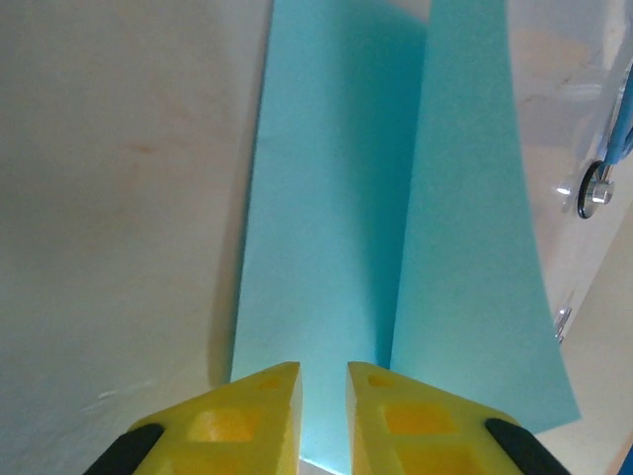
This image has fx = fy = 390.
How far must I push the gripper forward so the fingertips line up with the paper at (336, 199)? 0.9 in
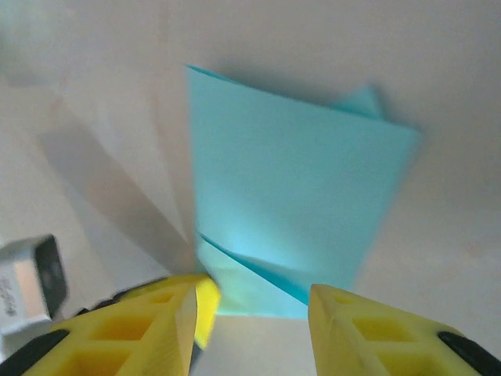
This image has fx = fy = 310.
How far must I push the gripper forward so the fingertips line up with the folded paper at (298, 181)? 2.2 in
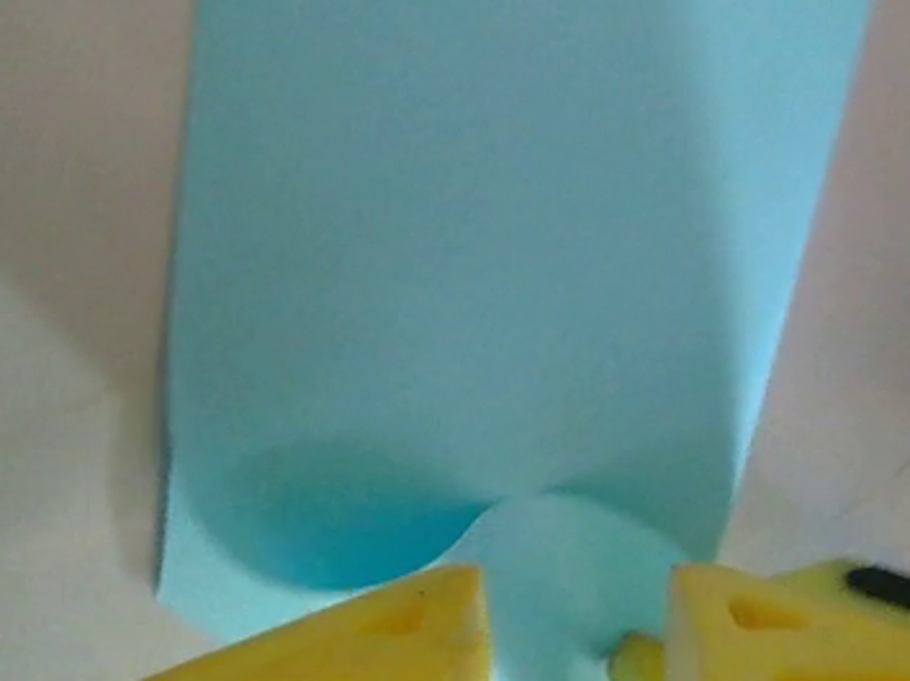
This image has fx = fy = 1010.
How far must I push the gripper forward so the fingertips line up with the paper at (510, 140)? 1.8 in
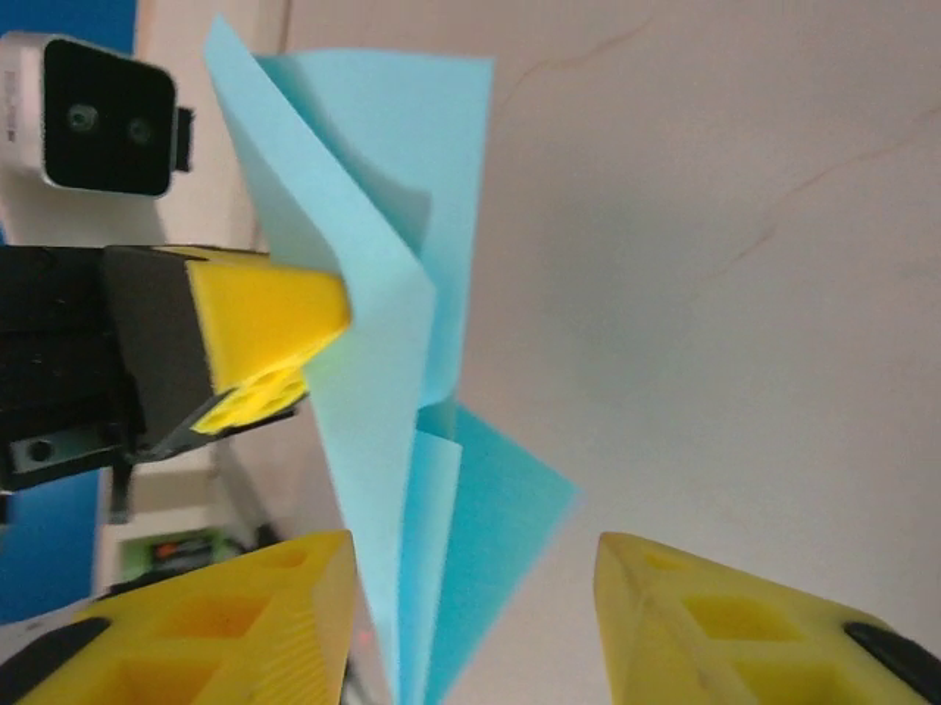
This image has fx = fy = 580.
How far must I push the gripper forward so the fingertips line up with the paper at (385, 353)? 2.5 in
